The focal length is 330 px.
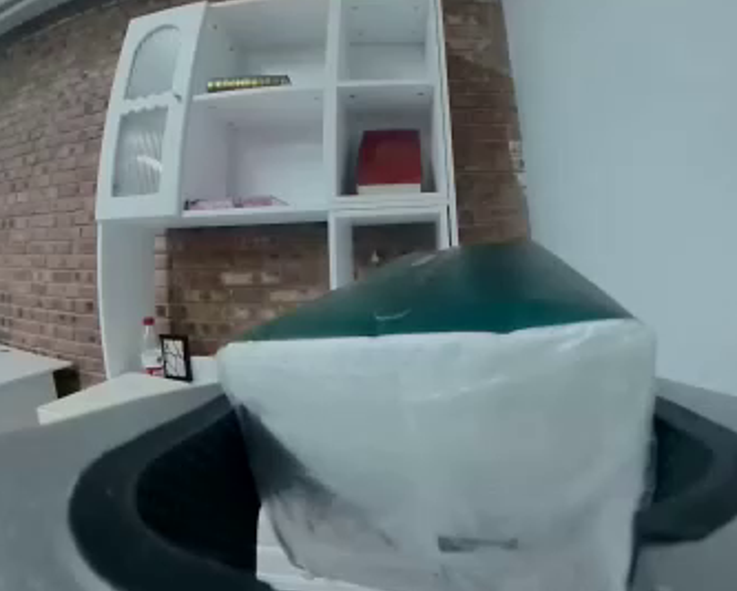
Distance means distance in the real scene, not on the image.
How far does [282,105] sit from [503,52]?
0.84 m

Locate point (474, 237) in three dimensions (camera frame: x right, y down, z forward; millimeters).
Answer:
(348, -184, 1050)

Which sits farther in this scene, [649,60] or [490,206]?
[490,206]

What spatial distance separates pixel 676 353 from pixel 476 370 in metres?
0.66

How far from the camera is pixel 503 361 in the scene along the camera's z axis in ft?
0.20

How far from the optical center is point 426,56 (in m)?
0.88

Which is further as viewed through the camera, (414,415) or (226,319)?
(226,319)

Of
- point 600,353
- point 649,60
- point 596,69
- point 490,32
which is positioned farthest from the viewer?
point 490,32

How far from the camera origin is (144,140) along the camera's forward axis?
80.4 cm

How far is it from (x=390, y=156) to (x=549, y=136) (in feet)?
1.57

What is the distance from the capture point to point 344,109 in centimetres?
83.4

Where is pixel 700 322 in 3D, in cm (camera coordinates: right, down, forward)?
(53.1, 7.6, 39.2)

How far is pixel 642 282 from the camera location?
52.7 cm

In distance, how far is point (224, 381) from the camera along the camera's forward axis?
0.266 ft

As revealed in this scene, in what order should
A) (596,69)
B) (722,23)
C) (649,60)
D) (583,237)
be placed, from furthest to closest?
(583,237) → (596,69) → (649,60) → (722,23)

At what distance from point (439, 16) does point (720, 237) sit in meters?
0.86

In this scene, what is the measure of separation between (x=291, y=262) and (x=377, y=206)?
46.1 cm

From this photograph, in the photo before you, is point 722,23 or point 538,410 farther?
point 722,23

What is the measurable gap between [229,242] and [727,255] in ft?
4.27

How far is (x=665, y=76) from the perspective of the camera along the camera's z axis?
34.9 centimetres

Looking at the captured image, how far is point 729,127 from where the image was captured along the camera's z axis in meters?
0.26

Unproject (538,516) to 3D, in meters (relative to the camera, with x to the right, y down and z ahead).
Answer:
(0.037, 0.056, 0.070)

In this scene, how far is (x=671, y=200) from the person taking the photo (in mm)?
415
